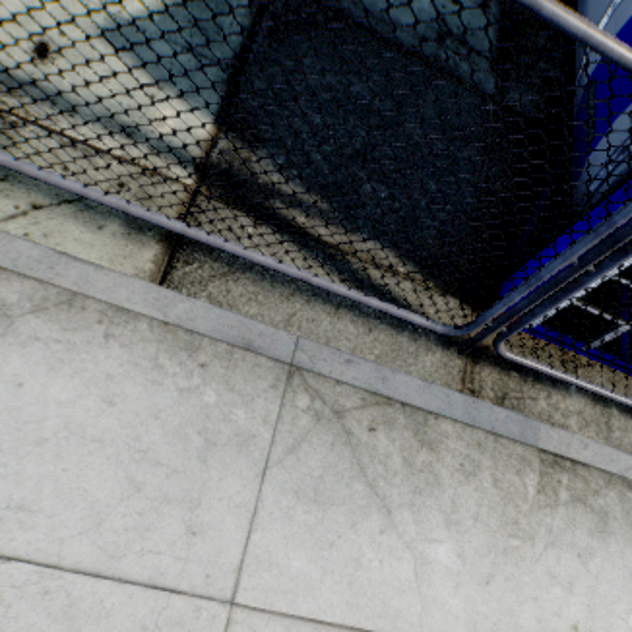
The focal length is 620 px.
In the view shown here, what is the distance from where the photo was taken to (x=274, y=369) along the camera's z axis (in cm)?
358

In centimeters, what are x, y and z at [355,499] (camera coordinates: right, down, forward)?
(23, 104, 340)

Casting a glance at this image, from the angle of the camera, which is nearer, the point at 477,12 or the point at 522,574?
the point at 522,574

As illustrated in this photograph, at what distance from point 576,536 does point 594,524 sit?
179mm

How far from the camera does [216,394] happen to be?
3.41 m

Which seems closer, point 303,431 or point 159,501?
point 159,501

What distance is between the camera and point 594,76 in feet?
13.9

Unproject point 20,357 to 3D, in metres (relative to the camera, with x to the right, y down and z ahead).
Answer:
(-1.42, 0.23, 3.18)

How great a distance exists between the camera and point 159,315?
138 inches

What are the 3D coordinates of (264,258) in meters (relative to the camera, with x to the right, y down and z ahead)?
(-0.28, -0.31, 3.65)

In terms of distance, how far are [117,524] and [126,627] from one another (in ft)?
1.53

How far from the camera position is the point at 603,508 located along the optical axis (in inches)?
154

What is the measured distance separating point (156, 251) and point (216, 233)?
0.37 meters

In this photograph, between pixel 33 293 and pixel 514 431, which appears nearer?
pixel 33 293

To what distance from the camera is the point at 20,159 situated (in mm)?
3425

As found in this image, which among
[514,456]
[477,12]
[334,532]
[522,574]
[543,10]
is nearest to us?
[543,10]

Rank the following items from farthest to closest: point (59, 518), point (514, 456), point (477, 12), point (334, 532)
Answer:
point (477, 12) > point (514, 456) > point (334, 532) > point (59, 518)

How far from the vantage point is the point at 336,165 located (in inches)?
173

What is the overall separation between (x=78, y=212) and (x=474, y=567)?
9.84 feet

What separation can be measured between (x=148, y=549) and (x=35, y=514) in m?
0.52

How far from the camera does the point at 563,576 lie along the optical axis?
3603mm

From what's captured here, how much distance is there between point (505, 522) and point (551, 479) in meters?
0.50

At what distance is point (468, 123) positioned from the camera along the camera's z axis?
16.6ft
